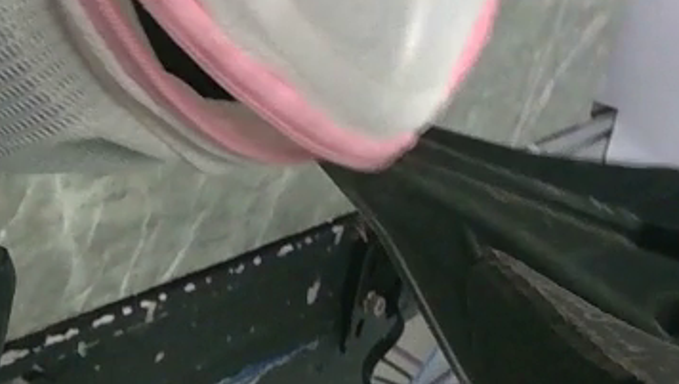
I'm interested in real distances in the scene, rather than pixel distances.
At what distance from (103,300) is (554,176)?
174mm

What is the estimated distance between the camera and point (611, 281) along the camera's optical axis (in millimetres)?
170

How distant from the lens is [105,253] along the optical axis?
280mm

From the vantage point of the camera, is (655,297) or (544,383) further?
(655,297)

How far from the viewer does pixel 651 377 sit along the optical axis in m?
0.090

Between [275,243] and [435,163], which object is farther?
[275,243]

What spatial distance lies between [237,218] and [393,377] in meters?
0.220

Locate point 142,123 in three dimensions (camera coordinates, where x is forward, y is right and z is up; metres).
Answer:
(0.136, -0.033, 0.012)

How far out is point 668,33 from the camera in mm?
681

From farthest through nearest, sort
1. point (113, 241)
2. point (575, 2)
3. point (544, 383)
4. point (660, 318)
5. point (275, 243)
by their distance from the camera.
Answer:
1. point (575, 2)
2. point (275, 243)
3. point (113, 241)
4. point (660, 318)
5. point (544, 383)

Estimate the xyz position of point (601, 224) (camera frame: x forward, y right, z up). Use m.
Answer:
(0.177, 0.054, -0.007)

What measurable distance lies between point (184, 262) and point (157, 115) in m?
0.189

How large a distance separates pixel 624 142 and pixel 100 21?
0.667m

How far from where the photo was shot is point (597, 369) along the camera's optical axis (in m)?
0.093

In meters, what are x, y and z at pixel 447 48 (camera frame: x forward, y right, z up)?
(0.165, 0.021, 0.028)

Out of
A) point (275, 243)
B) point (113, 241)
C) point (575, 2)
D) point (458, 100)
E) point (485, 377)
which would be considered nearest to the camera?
point (485, 377)

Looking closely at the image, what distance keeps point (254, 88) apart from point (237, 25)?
0.034 ft

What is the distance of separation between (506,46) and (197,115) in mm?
382

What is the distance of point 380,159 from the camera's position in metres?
0.170

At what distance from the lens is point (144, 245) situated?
294 millimetres

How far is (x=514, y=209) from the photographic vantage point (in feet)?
0.578

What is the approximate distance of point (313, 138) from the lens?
0.145m

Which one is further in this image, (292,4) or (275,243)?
(275,243)
